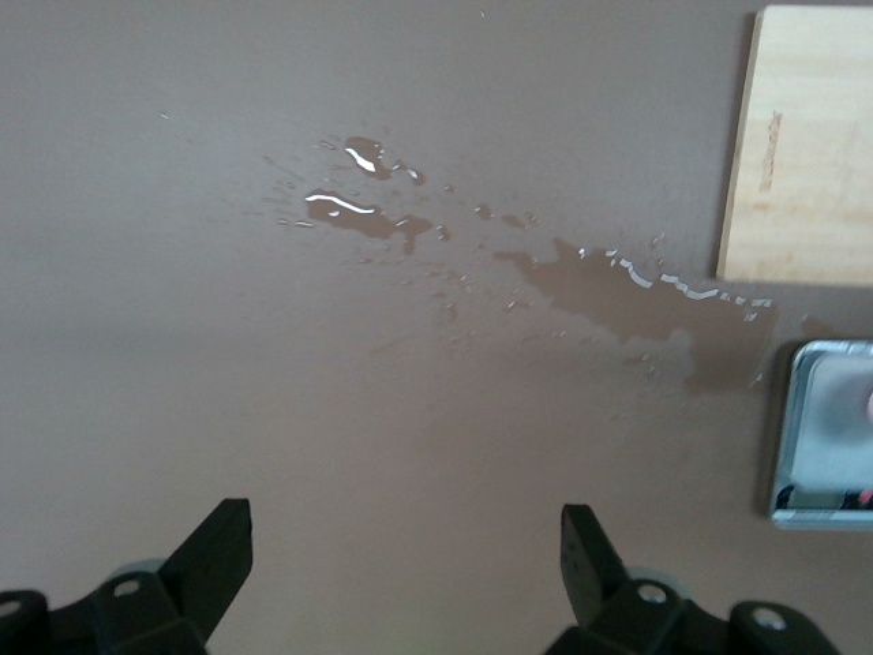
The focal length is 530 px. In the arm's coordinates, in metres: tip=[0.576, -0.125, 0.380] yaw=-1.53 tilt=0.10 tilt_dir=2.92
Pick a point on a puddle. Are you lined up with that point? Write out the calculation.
Puddle: pixel (614, 292)
Where the gripper would land: (440, 323)
Offset right in the picture ≈ 0.175 m
Offset up in the picture ≈ 0.029 m
Picture right, in the arm's axes = (cos(yaw), sin(yaw)) = (cos(-1.53), sin(-1.53)) = (0.041, -0.999)
Picture up, in the arm's axes = (-sin(yaw), cos(yaw)) = (0.999, 0.041)
Move = offset right × picture right + offset up × picture up = 0.175 × (0.041, -0.999) + 0.029 × (0.999, 0.041) = (0.036, -0.174) m
Goal = tip + move = (0.576, -0.125) + (0.036, -0.174) = (0.612, -0.299) m
Length of the move = √(0.036² + (-0.174)²) = 0.178 m
Lined up (within 0.02 m)? 0.178 ≥ 0.02, so no
